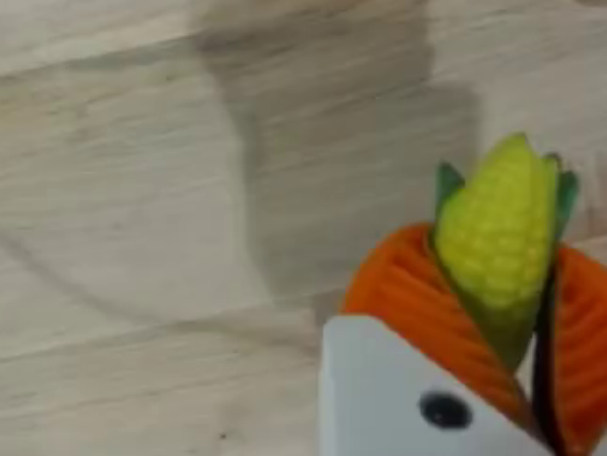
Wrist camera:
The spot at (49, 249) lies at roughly 298 millimeters from the camera.
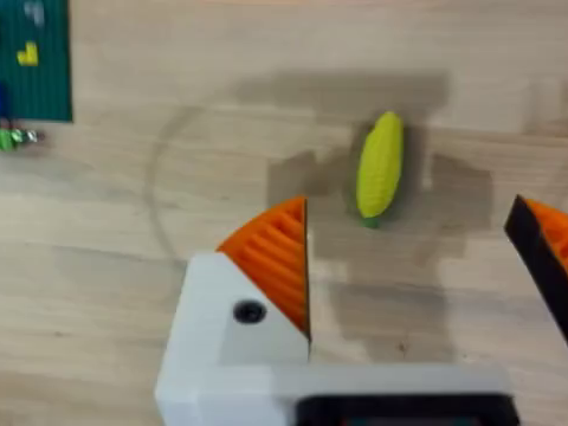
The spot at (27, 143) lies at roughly 387 millimeters from the camera.
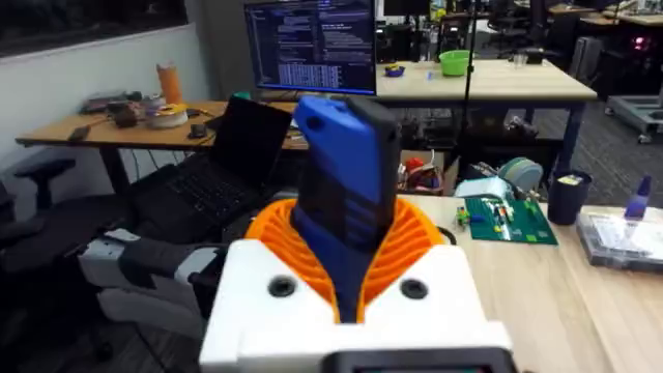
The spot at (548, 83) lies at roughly 2022 millimeters from the camera.
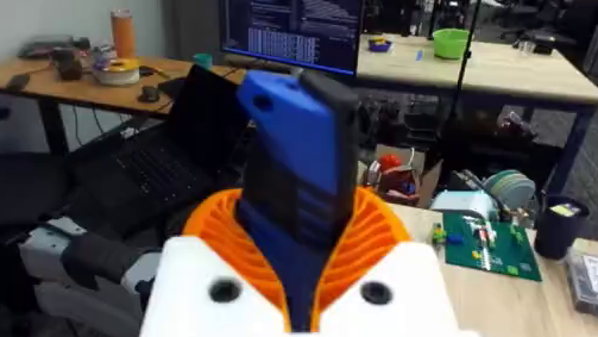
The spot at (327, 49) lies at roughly 1428 millimeters from the camera.
